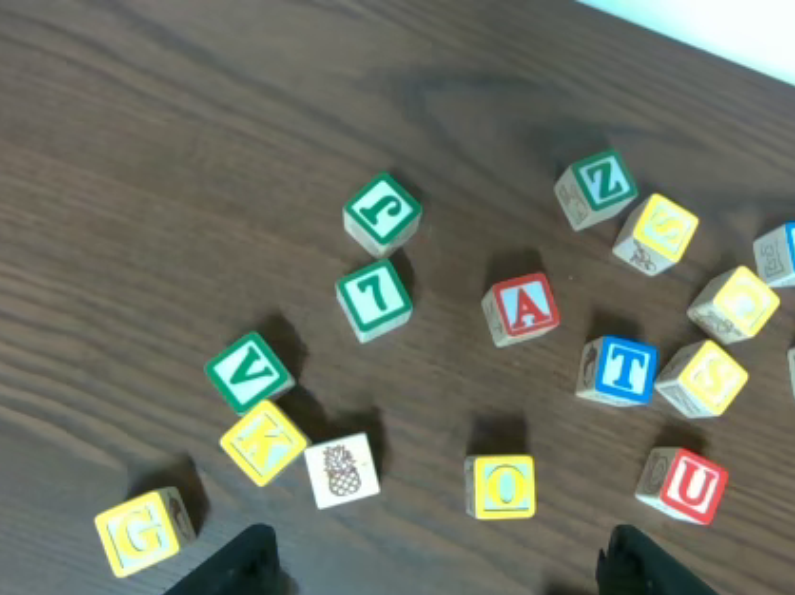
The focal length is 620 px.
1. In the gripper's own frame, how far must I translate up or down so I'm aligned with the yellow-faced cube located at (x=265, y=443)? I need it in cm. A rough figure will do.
Down by 10 cm
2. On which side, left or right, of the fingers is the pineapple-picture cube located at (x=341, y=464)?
Left
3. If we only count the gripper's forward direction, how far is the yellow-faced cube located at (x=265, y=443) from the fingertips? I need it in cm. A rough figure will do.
17 cm
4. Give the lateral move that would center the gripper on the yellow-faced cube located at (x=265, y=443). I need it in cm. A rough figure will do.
Left by 8 cm
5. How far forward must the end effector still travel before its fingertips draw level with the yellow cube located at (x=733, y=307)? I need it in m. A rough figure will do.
0.24 m
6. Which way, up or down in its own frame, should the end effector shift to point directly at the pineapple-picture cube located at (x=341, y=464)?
Down
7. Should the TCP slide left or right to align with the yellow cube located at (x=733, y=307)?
Right
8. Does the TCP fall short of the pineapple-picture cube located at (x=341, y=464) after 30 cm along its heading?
No
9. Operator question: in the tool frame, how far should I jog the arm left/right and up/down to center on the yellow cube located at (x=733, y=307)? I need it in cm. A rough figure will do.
Right by 16 cm; down by 6 cm
